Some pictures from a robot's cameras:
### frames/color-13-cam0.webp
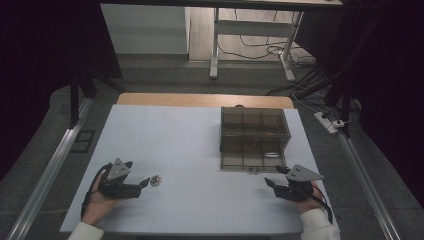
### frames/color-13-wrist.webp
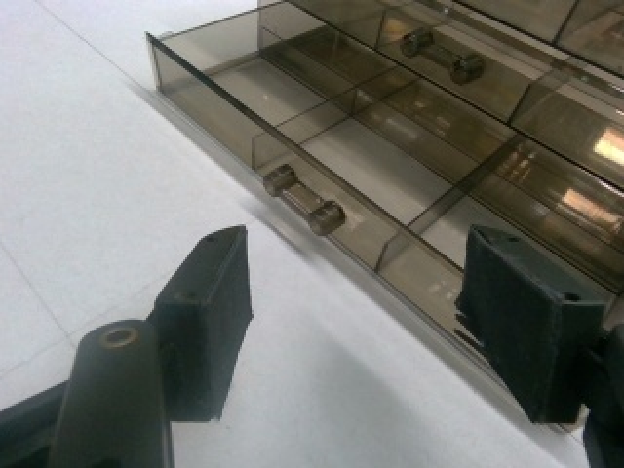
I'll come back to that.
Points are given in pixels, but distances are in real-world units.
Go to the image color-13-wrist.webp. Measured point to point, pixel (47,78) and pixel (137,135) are 6.7 centimeters apart.
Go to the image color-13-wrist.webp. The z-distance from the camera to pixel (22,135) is 18.9 centimeters.
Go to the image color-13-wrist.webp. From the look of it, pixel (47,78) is 21.7 centimeters from the camera.
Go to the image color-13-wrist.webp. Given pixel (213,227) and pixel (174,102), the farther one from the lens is pixel (174,102).
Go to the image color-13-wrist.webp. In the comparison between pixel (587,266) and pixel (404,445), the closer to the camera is pixel (404,445).
